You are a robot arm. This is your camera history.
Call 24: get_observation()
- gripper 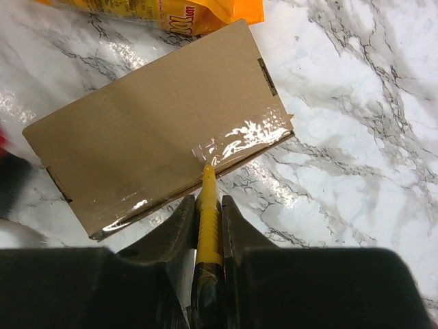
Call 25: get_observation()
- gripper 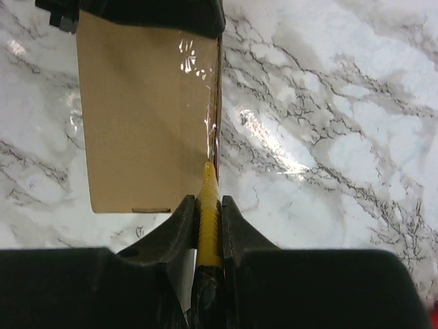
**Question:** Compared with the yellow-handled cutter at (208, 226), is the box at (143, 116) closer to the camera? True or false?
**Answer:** False.

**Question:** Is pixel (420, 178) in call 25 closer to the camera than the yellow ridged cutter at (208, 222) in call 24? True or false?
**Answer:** False.

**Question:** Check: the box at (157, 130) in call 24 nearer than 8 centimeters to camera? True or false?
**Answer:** False.

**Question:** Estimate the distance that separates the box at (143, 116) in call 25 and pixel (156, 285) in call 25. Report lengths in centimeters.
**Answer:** 15.8 centimeters.

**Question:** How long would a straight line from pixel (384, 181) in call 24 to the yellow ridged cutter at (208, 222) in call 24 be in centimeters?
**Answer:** 25.4 centimeters.

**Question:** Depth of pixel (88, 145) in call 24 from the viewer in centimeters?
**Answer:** 19.3 centimeters.

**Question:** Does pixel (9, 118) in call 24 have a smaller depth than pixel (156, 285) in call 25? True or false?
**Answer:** False.

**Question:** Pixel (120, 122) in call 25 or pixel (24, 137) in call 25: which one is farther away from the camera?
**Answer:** Pixel (24, 137) in call 25.

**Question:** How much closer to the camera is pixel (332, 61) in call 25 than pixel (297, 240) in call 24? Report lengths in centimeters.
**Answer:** 3.8 centimeters.

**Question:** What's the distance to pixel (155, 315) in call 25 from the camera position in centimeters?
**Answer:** 6.0 centimeters.

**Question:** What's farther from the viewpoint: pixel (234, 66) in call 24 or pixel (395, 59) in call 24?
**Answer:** Pixel (395, 59) in call 24.

